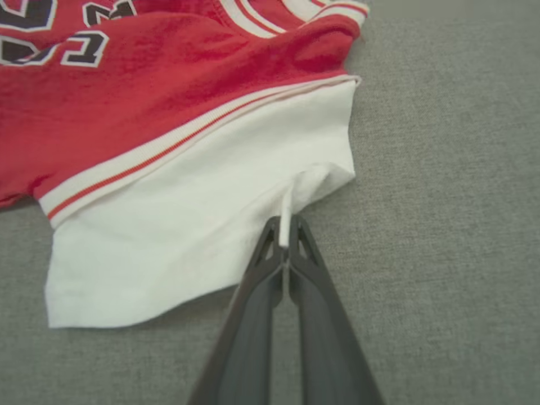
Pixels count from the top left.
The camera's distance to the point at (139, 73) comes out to 17 cm.
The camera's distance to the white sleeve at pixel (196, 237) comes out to 12 cm.
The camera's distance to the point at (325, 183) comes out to 12 cm.
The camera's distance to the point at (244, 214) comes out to 12 cm.
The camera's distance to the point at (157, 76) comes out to 17 cm.
